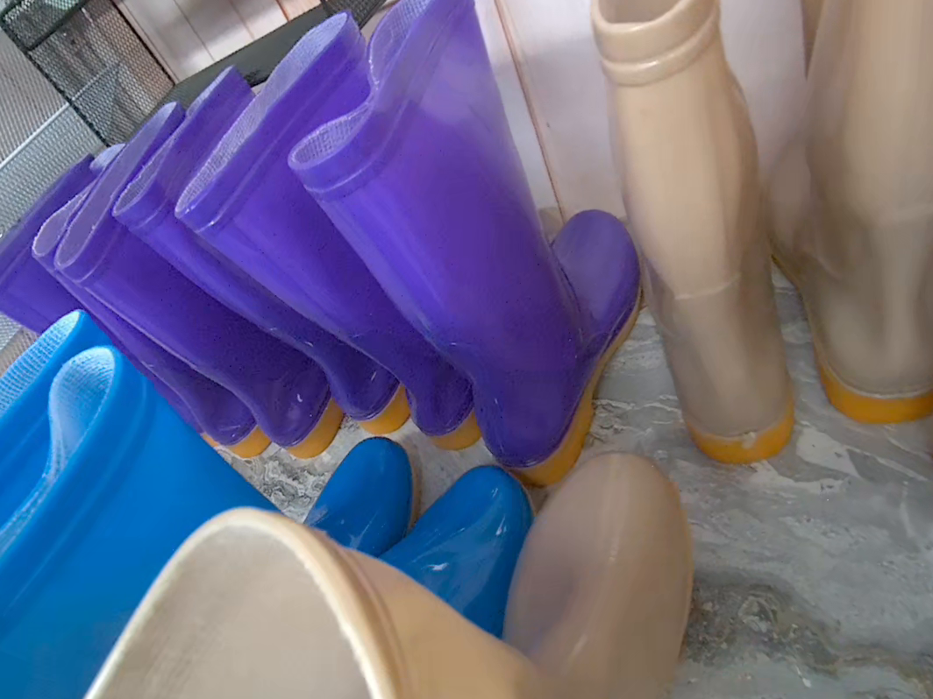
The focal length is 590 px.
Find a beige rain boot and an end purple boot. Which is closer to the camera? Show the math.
Beige rain boot: at (680, 109), depth ≈ 19.4 cm
End purple boot: at (410, 168), depth ≈ 25.4 cm
Comparison: 19.4 < 25.4
Closer to the camera: beige rain boot
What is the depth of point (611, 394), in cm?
44.1
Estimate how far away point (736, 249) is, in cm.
24.5
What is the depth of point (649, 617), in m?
0.26
